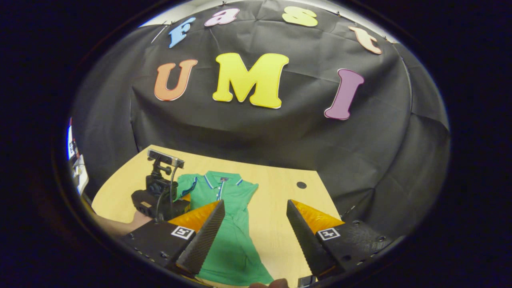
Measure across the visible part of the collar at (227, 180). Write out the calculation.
Actual size ≈ 16.1 cm
Opposite edges: (205, 180), (242, 180)
Size in pixels = 242 − 205 = 37 px
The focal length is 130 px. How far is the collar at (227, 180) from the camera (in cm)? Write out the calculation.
Distance = focal length × actual size / size in pixels = 130 × 16.1 / 37 = 56.6 cm
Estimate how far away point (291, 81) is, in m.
0.447
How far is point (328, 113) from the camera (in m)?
0.490
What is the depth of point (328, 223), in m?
0.082
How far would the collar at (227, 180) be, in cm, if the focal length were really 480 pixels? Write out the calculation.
Distance = focal length × actual size / size in pixels = 480 × 16.1 / 37 = 208.9 cm
